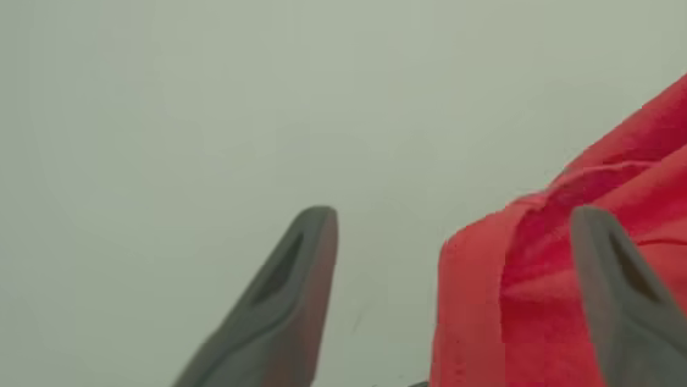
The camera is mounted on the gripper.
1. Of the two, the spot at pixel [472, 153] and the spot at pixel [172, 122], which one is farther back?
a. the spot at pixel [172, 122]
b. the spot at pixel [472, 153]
b. the spot at pixel [472, 153]
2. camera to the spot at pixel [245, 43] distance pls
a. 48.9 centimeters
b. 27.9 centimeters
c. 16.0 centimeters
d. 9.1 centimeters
a. 48.9 centimeters
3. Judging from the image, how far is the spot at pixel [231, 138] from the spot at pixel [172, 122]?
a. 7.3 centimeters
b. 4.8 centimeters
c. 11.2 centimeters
b. 4.8 centimeters
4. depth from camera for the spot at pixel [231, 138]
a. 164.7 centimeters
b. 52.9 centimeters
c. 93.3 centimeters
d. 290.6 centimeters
b. 52.9 centimeters
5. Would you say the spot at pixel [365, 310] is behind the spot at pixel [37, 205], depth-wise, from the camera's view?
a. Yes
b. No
a. Yes
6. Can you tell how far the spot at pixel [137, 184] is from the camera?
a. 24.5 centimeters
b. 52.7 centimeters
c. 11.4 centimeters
b. 52.7 centimeters
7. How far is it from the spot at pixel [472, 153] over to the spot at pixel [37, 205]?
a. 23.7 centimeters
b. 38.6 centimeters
b. 38.6 centimeters
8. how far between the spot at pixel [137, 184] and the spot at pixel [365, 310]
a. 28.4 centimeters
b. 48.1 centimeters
a. 28.4 centimeters
